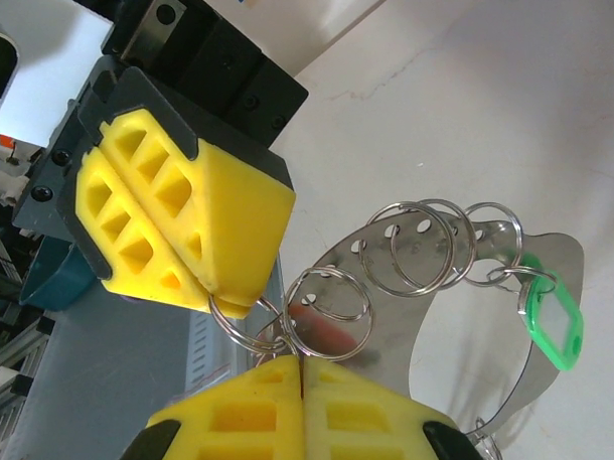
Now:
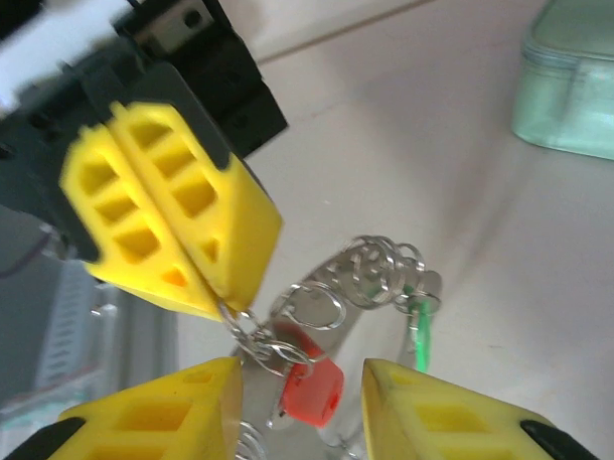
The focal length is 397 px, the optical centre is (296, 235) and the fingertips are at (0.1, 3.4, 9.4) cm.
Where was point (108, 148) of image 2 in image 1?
[101, 167]
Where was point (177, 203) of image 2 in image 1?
[162, 205]
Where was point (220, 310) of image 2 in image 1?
[212, 307]
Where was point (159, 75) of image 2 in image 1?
[129, 82]
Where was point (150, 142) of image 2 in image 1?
[135, 150]
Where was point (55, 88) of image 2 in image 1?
[63, 124]
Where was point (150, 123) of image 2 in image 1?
[130, 131]
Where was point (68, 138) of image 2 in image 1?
[77, 168]
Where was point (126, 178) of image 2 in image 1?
[118, 192]
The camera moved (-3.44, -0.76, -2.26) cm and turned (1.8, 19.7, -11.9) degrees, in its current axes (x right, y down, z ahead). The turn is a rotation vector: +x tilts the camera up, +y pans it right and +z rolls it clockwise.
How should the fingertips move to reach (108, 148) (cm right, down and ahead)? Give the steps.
In image 1: (101, 167)
Lens distortion: small
Without the rotation = (101, 167) rotated by (-1.8, -19.7, 11.9) degrees = (-84, 97)
Disparity in x = -84 - 108 = -192 px
Pixels from centre = -84 - 296 = -380 px
Depth = (focal length * move right - pixels from centre * move ahead) / disparity = (397 * (-3.44) - (-380) * (-2.26)) / (-192) = (-1365.68 - 858.8) / (-192) = -2224.48 / (-192) = 11.6 cm
Right of the camera = (x - centre x) * depth / focal length = (108 - 296) * 11.6 / 397 = -5.5 cm
Down from the camera = (y - centre y) * depth / focal length = (148 - 235) * 11.6 / 397 = -2.5 cm
Offset = (right, down, depth) - fingertips = (-5.5, -2.5, 11.6) - (0.1, 3.4, 9.4) = (-5.6, -5.9, 2.2) cm
Would closing now pinch that exact spot? no
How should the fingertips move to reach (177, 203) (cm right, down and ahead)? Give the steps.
In image 1: (162, 205)
Lens distortion: small
Without the rotation = (162, 205) rotated by (-1.8, -19.7, 11.9) degrees = (-5, 164)
Disparity in x = -5 - 177 = -182 px
Pixels from centre = -5 - 296 = -301 px
Depth = (focal length * move right - pixels from centre * move ahead) / disparity = (397 * (-3.44) - (-301) * (-2.26)) / (-182) = (-1365.68 - 680.26) / (-182) = -2045.94 / (-182) = 11.2 cm
Right of the camera = (x - centre x) * depth / focal length = (177 - 296) * 11.2 / 397 = -3.4 cm
Down from the camera = (y - centre y) * depth / focal length = (203 - 235) * 11.2 / 397 = -0.9 cm
Offset = (right, down, depth) - fingertips = (-3.4, -0.9, 11.2) - (0.1, 3.4, 9.4) = (-3.5, -4.3, 1.8) cm
Would closing now pinch that exact spot? no
